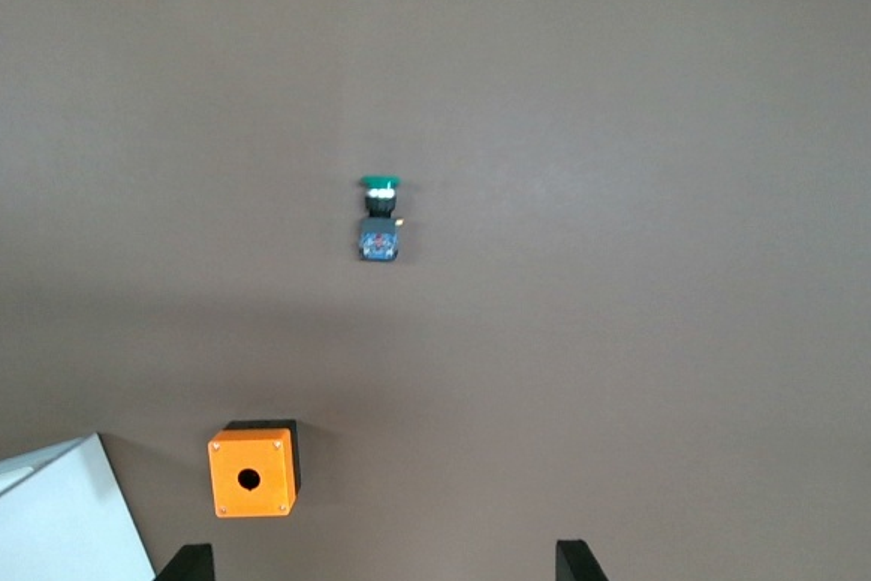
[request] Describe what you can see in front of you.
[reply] A plain grey-brown surface holds an orange and black box with a round hole in its face, and a small push-button part with a green cap. A white object pokes in at the lower left corner. Two dark gripper fingertips show along the bottom edge.
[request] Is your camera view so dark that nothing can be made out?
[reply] No, it's lit well enough to see.
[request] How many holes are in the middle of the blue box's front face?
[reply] One, but the box is orange.
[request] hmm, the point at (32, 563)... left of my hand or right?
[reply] left
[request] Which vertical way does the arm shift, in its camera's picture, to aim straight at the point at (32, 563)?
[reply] down
